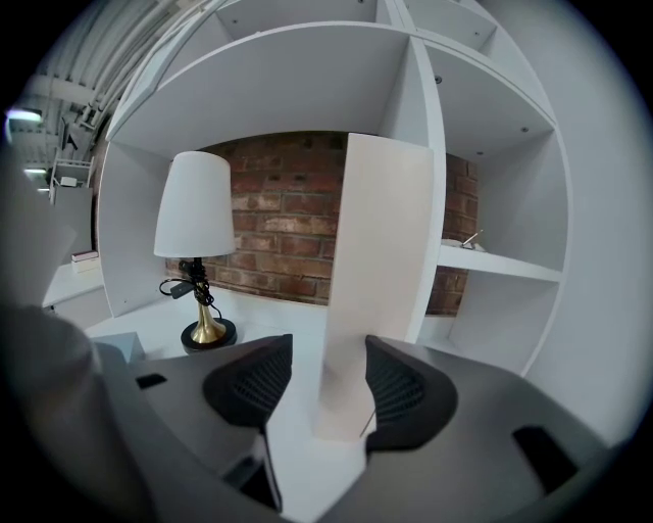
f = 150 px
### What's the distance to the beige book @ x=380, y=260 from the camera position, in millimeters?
About 89 mm.

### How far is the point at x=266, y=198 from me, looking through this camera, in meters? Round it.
About 0.41 m.

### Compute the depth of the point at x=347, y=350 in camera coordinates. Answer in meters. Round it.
About 0.11 m.

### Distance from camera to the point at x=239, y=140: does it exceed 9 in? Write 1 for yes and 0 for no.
1

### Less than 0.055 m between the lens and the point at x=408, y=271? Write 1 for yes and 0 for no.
0

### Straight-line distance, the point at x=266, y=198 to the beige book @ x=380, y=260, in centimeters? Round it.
About 42 cm.

